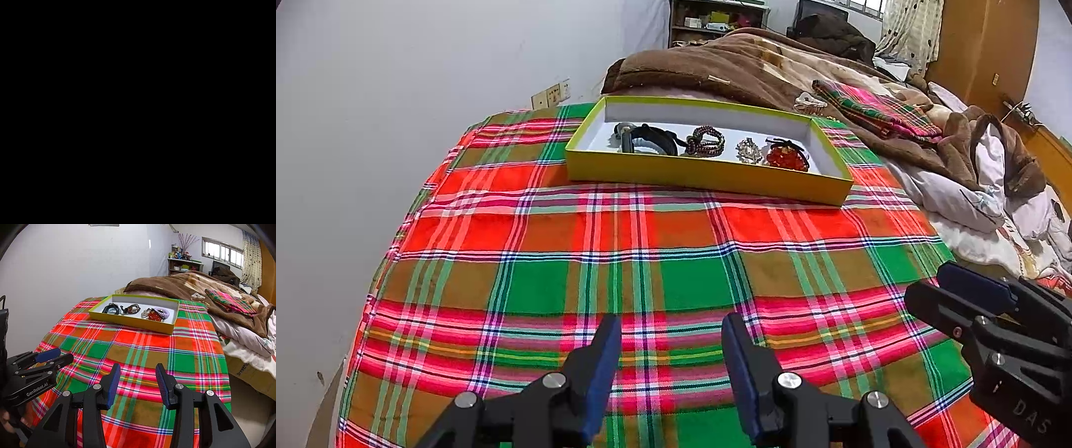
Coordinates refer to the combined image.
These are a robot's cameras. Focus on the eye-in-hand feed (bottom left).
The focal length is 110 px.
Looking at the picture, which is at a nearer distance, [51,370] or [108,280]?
[51,370]

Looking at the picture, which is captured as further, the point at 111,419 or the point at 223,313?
the point at 223,313

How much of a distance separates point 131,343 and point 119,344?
1.10 inches

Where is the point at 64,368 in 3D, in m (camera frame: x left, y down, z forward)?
(0.171, 0.068, 0.202)

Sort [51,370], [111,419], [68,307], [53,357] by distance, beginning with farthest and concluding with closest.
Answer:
[68,307] > [53,357] > [111,419] > [51,370]

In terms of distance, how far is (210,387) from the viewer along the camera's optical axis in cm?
14.8

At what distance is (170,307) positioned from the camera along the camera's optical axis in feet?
1.147

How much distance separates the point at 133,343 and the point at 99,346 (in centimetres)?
8.4

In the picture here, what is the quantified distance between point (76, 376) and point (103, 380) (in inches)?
5.82

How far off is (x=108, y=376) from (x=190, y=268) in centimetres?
249.1

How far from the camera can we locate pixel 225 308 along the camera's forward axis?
41.5 centimetres

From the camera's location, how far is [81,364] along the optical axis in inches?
8.36

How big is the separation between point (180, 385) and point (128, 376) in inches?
4.86

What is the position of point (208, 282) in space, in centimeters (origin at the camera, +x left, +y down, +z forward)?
(-69.6, -55.5, 74.5)

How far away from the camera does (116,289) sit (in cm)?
117.5

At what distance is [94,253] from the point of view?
72.6cm

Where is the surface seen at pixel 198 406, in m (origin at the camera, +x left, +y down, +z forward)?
(-0.049, 0.053, 0.062)

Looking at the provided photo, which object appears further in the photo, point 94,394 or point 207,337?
point 207,337

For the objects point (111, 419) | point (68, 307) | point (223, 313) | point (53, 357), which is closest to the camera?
point (111, 419)

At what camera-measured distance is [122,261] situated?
1.022m

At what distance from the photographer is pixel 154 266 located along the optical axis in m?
1.506

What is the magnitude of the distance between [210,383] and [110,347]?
0.751 ft

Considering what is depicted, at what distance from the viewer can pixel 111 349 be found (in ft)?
0.775
